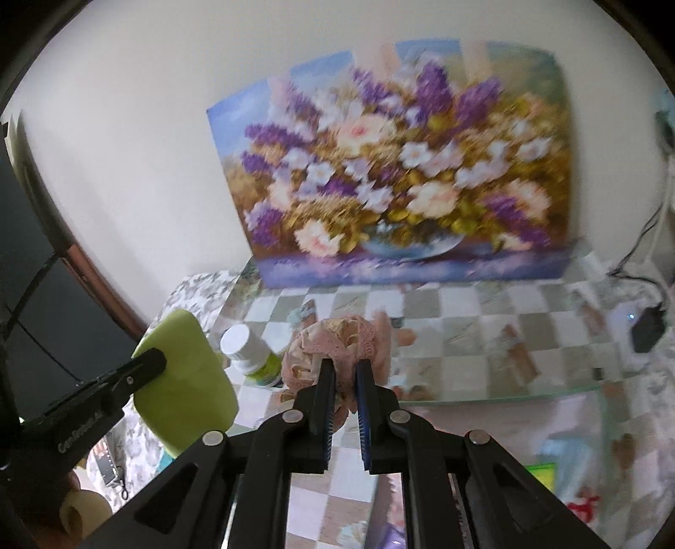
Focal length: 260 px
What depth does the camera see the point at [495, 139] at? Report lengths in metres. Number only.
0.267

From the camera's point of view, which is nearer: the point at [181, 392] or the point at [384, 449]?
point at [384, 449]

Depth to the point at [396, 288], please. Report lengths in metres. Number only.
0.441

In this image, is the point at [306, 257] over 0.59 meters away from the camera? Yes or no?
No

